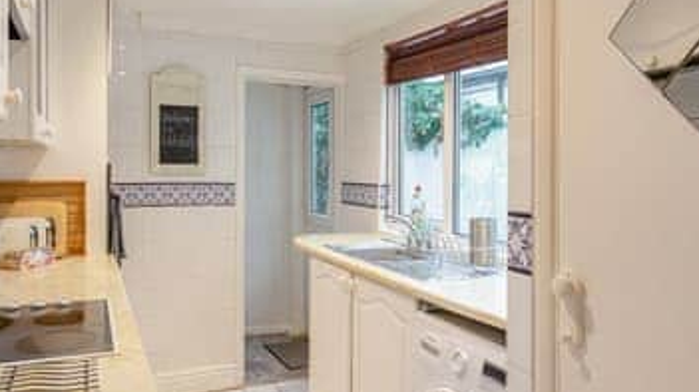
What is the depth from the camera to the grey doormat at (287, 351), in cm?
380.5
